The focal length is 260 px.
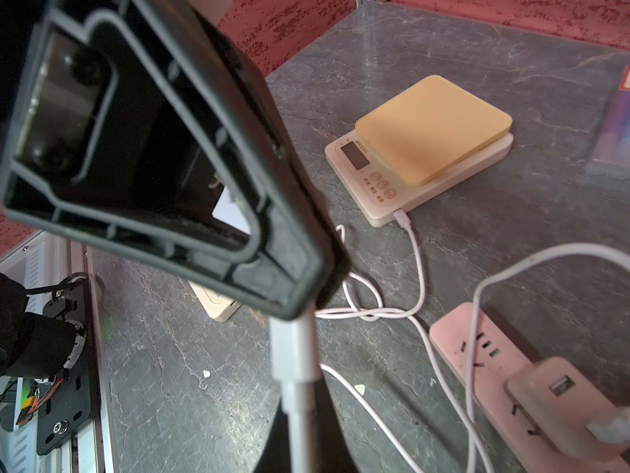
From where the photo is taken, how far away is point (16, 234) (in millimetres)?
478

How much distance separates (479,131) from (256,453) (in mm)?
365

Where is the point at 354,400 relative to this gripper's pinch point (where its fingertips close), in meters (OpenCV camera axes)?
(0.039, 0.082, 0.138)

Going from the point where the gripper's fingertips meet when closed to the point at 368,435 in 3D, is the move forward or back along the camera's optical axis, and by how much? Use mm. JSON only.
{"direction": "forward", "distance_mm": 125}

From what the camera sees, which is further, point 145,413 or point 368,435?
point 145,413

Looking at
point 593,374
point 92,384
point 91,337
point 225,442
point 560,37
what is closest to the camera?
point 593,374

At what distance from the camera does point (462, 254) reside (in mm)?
270

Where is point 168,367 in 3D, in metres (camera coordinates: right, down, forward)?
(-0.166, 0.137, 0.290)

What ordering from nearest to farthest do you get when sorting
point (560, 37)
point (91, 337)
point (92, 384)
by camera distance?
point (92, 384) → point (91, 337) → point (560, 37)

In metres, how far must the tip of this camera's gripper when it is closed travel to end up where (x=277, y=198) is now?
0.07

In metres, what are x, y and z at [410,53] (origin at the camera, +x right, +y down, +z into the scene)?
(0.157, -0.282, 0.444)

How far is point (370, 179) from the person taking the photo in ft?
1.04

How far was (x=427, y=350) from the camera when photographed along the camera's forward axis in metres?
0.22

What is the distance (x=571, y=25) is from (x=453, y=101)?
0.781 ft

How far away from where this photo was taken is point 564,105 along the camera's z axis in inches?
12.65

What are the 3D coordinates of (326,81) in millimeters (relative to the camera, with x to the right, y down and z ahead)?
(18, -259, 471)

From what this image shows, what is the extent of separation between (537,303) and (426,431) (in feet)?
0.45

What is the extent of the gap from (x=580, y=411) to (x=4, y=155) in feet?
0.82

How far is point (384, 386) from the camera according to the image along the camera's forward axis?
23.4 centimetres

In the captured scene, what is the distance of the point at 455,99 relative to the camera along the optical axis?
32.1 cm

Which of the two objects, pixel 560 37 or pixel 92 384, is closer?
pixel 92 384

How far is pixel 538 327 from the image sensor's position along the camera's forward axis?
0.23 metres

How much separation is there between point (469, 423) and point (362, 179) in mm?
228

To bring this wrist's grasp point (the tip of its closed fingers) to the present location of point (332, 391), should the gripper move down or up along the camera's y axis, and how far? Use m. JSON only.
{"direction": "down", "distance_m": 0.080}

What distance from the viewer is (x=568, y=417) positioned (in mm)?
147

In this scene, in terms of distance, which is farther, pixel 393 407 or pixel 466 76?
pixel 466 76

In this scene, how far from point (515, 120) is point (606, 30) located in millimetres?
184
